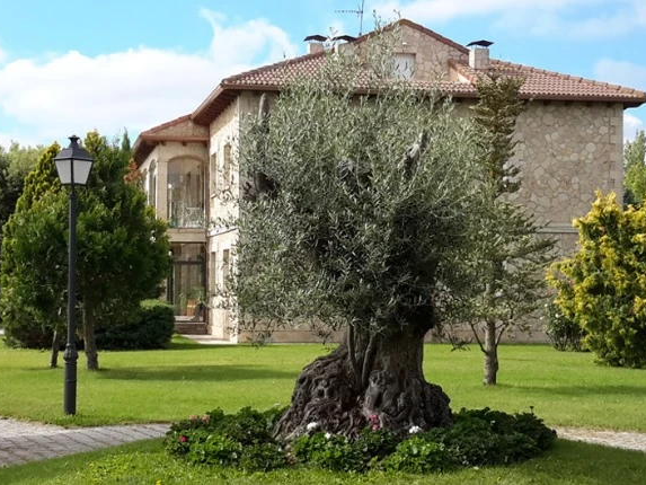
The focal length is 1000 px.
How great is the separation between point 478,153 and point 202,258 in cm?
2423

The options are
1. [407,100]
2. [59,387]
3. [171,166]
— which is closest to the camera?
[407,100]

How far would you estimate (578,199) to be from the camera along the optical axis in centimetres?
2804

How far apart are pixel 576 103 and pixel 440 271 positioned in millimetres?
20340

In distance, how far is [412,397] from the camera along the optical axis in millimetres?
9088

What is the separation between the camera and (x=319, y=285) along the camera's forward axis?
27.9 feet

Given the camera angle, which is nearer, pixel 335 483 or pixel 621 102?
pixel 335 483

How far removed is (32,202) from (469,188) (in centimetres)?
1338

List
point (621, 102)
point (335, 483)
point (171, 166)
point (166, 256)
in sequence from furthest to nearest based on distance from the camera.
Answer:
point (171, 166), point (621, 102), point (166, 256), point (335, 483)

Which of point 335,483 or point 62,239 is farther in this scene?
point 62,239

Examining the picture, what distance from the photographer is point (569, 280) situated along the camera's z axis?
21649 mm

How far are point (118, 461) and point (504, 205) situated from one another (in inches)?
309

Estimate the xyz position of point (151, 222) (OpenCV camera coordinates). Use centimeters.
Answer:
(-328, -38, 1904)

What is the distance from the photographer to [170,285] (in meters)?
36.2

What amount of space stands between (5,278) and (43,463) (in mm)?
11276

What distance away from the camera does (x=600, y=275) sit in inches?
807

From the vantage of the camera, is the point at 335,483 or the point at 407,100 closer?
the point at 335,483

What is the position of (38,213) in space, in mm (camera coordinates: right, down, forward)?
(-5176, -524, 18036)

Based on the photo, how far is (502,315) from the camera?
14056 millimetres

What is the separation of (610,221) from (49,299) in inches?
443

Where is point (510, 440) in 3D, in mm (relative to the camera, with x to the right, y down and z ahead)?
(1616, 1710, 8694)

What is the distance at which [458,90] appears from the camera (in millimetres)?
26655

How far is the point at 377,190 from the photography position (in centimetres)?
853
